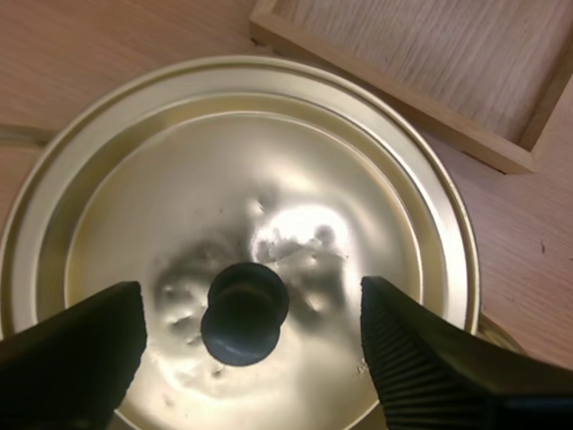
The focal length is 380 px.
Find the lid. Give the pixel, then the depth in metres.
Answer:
(319,168), 0.141 metres

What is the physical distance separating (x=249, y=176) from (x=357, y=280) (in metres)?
0.056

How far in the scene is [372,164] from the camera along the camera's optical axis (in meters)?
0.141

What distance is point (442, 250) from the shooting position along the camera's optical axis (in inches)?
5.58

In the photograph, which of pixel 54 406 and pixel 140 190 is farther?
pixel 140 190

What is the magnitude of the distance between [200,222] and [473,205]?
155 millimetres

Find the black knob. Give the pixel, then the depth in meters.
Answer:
[246, 311], 0.114 meters

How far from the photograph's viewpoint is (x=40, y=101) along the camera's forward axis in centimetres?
19.8

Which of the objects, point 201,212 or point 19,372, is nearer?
point 19,372

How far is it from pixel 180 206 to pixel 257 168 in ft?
0.104

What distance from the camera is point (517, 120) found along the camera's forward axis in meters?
0.200

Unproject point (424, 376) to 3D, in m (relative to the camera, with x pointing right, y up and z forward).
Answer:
(0.027, -0.032, 0.074)

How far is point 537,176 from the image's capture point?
212 millimetres

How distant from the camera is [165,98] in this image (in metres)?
0.130

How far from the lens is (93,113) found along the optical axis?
0.132 meters

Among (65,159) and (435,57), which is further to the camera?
(435,57)

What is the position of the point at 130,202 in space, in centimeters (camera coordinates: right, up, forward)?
(-5.8, 0.5, 14.3)

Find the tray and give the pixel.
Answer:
(398,104)

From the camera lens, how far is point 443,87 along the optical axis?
0.197 metres

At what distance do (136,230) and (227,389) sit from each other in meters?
0.069
